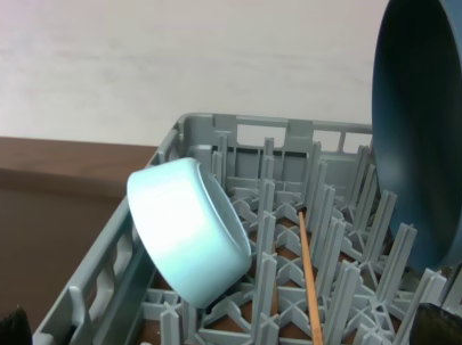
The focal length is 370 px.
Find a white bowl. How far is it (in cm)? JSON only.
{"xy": [193, 235], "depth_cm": 23.8}
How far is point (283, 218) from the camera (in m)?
0.44
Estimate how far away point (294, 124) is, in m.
0.46
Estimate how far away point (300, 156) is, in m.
0.48
